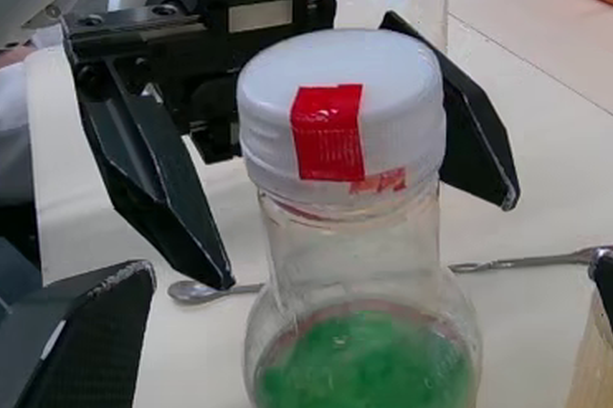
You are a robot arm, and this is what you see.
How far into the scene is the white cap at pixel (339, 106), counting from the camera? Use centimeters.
10.3
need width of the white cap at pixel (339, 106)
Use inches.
1.4
